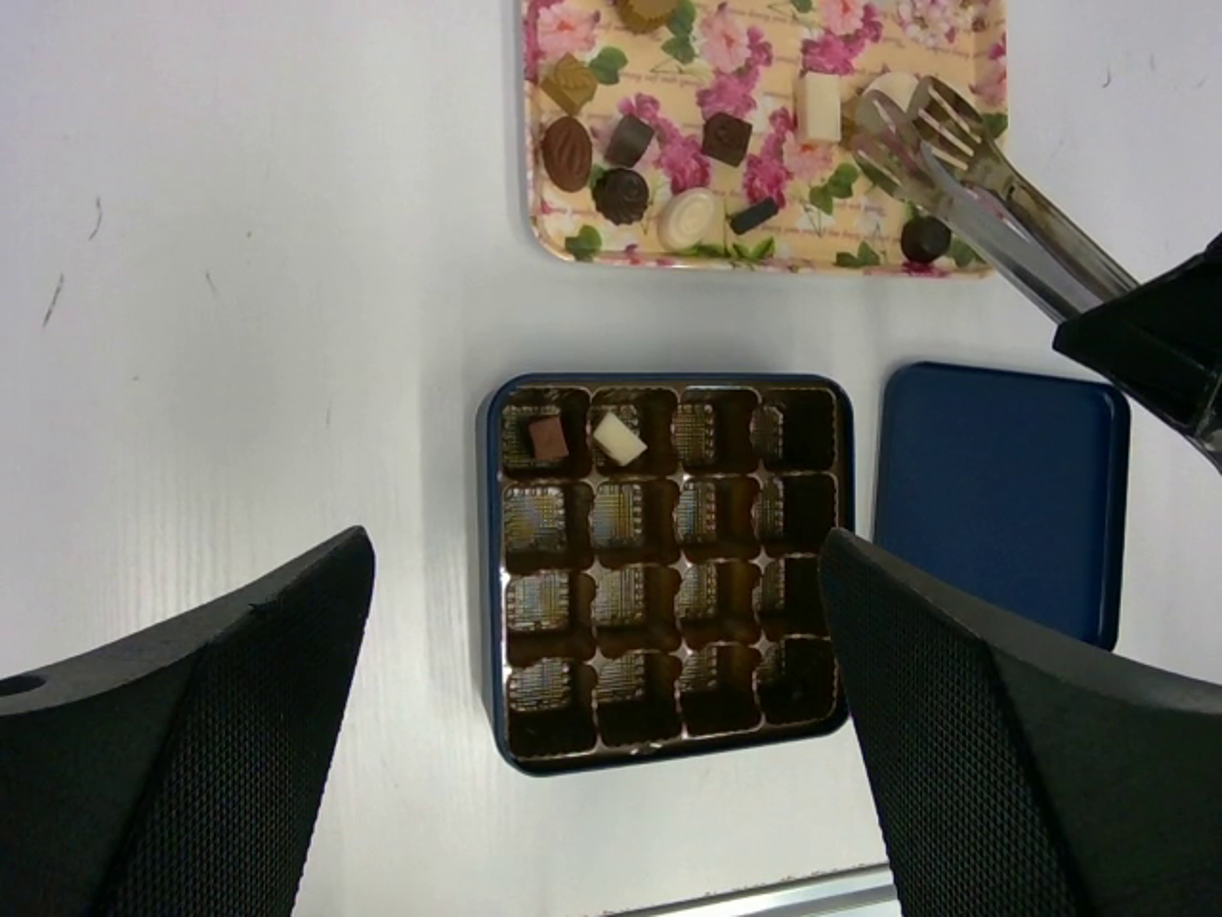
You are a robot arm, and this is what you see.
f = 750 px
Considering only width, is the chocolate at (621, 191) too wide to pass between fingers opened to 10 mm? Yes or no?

yes

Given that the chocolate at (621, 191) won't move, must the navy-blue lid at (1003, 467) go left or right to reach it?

left

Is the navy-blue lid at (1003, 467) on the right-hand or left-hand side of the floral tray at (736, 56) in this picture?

right

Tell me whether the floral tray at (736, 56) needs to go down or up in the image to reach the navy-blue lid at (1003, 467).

down

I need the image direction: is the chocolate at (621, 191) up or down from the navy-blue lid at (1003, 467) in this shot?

up

